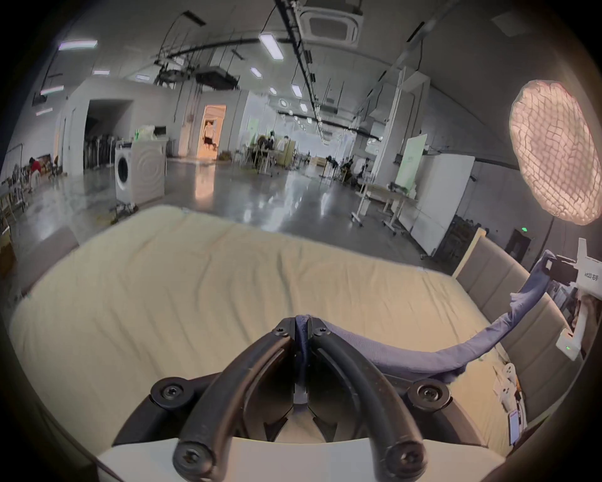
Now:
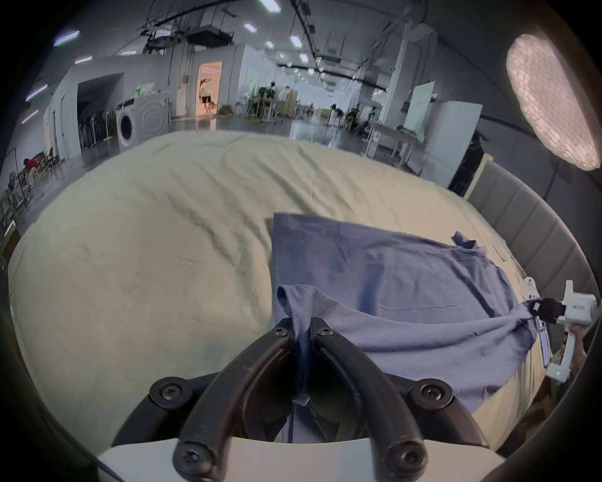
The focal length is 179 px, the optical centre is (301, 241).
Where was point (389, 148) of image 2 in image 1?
[382, 202]
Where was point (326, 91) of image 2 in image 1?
[323, 140]
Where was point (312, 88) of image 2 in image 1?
[310, 136]
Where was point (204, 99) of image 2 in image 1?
[206, 140]
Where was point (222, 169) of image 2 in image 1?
[193, 314]
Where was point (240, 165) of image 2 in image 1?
[211, 308]
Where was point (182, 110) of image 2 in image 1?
[184, 150]
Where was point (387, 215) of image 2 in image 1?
hidden
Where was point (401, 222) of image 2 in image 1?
hidden
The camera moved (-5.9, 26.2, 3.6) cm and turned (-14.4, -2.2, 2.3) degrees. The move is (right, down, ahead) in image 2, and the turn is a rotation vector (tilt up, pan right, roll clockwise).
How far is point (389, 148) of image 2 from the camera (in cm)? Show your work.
Same point in image 1: (382, 202)
Lens distortion: too large to triangulate
Depth ≈ 471.5 cm
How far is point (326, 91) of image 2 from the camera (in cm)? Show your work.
Same point in image 1: (323, 140)
Lens distortion: too large to triangulate
Depth ≈ 515.8 cm
